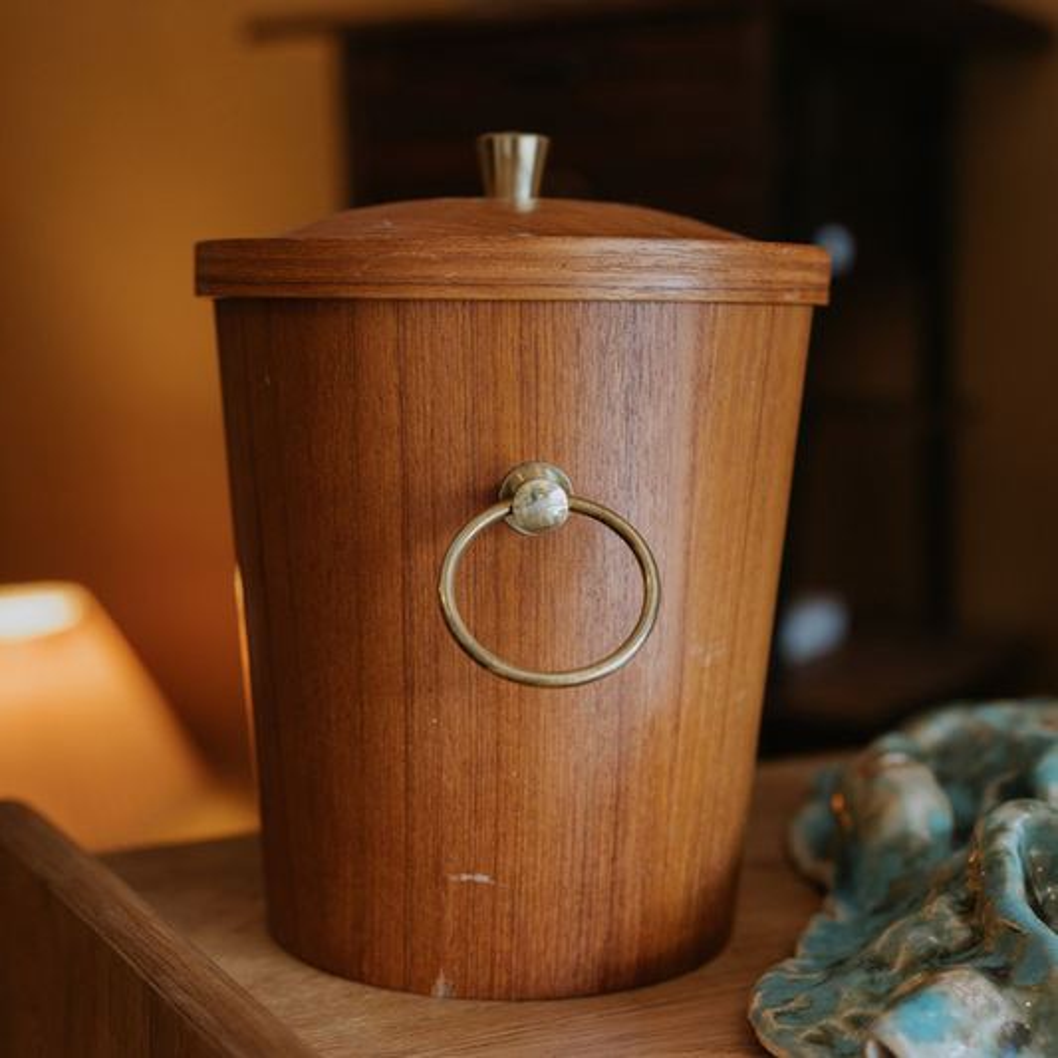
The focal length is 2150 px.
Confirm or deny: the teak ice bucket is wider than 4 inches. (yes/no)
yes
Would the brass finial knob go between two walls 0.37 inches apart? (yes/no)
no
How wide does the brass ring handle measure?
around 2.3 inches
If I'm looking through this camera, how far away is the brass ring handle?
around 23.8 inches
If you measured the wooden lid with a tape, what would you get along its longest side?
around 7.0 inches
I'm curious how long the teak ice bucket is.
around 9.6 inches
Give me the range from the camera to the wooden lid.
around 23.5 inches
